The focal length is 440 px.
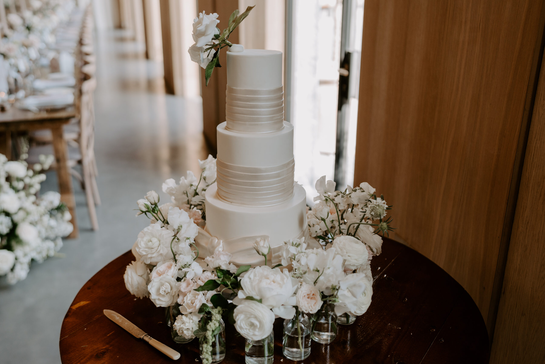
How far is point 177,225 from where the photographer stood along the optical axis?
1.12 metres

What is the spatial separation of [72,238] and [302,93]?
1.95 m

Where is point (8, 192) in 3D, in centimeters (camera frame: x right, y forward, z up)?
(-160, 270, -6)

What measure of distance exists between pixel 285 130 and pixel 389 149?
3.09 ft

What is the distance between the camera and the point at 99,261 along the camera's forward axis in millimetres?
2846

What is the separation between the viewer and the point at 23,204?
2.74m

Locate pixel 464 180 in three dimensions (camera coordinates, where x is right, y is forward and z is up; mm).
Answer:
(687, 1588, 4)

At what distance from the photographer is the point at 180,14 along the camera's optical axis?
6.82 m

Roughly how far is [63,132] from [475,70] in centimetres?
260

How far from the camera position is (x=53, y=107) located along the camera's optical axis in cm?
312

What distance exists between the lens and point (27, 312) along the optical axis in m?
2.38

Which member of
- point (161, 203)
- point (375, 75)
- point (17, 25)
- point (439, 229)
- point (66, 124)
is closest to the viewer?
point (439, 229)

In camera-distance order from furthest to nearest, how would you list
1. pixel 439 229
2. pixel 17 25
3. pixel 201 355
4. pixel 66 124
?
pixel 17 25 > pixel 66 124 > pixel 439 229 > pixel 201 355

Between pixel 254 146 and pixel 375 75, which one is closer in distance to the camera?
pixel 254 146

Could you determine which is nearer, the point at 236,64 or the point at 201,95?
the point at 236,64

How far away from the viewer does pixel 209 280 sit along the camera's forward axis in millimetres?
1041

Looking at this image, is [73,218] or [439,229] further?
[73,218]

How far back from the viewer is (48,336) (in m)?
2.21

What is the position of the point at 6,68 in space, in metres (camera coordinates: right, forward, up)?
(-2.37, 3.95, 1.01)

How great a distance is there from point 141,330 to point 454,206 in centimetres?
117

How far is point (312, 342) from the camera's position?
45.1 inches

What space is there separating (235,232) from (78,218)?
2.62 metres

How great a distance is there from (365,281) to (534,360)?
2.45 ft
